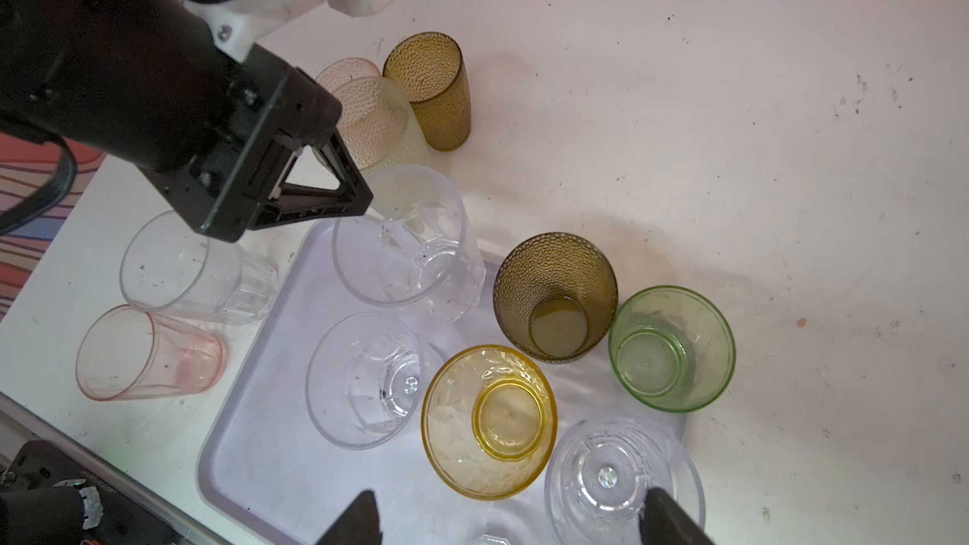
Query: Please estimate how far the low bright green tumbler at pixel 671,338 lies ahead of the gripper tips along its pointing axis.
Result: roughly 188 millimeters
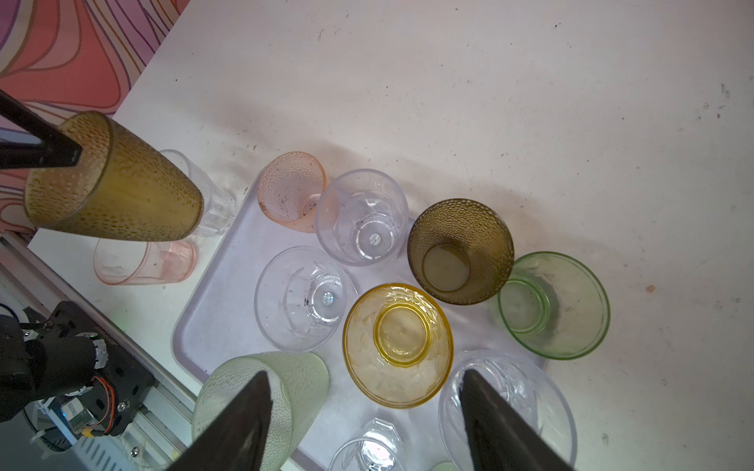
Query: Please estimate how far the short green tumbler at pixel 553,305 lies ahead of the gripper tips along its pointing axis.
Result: roughly 133 millimeters
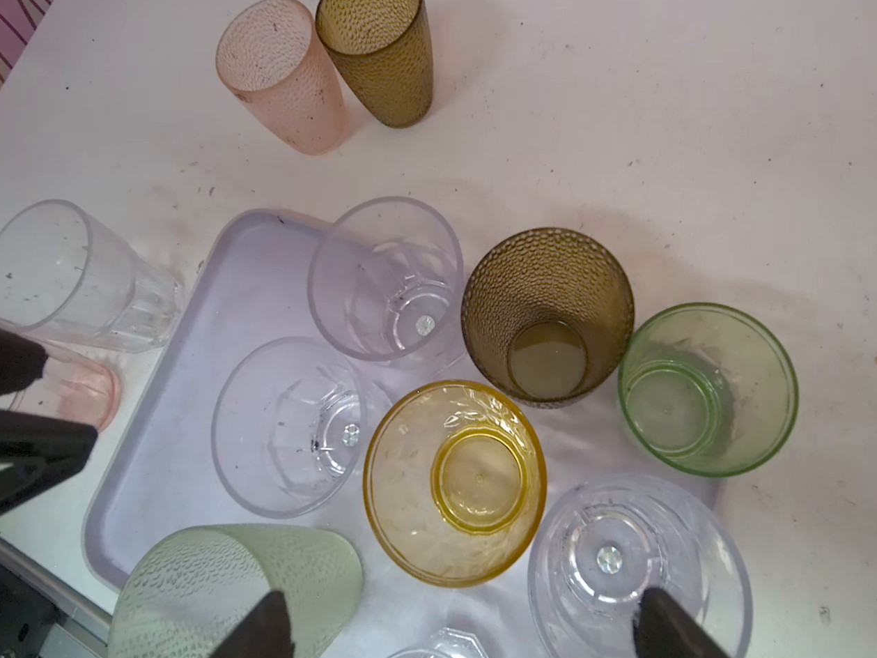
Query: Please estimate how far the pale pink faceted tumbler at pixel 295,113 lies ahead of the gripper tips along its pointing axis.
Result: roughly 303 millimeters
